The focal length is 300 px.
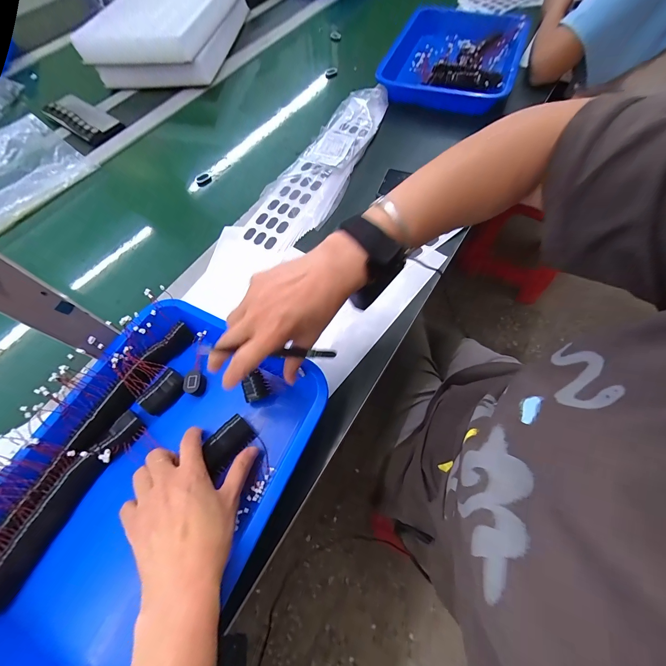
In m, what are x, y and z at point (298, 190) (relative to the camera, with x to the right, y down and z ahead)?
(-0.060, -0.245, 0.515)

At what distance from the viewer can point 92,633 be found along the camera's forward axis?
302 mm

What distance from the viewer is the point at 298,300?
26.8cm

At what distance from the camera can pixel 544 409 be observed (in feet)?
0.830

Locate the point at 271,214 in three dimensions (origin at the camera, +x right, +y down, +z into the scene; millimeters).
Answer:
(-103, -200, 504)

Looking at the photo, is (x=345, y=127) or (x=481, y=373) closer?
(x=481, y=373)

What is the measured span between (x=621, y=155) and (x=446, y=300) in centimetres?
99.2

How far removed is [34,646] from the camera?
27.3 cm

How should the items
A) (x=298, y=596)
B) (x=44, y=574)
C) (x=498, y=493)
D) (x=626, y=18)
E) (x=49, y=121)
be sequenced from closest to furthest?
(x=498, y=493), (x=44, y=574), (x=626, y=18), (x=49, y=121), (x=298, y=596)

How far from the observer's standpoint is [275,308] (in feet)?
0.875

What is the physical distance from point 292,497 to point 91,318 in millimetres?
319

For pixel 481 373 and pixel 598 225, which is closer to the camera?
pixel 598 225

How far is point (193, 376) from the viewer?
14.47 inches

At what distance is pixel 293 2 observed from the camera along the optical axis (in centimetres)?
101.5

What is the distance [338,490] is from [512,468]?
2.738ft

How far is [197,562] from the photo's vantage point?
22.8 centimetres

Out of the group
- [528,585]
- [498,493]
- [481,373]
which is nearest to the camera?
[528,585]

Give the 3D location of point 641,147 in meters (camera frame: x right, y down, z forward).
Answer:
(0.208, -0.126, 0.202)

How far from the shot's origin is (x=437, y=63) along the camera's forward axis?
64.8 centimetres

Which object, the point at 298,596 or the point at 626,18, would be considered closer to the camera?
the point at 626,18

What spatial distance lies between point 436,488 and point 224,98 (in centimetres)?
94.3

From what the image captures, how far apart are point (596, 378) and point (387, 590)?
908 mm

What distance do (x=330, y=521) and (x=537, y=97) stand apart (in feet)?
3.901
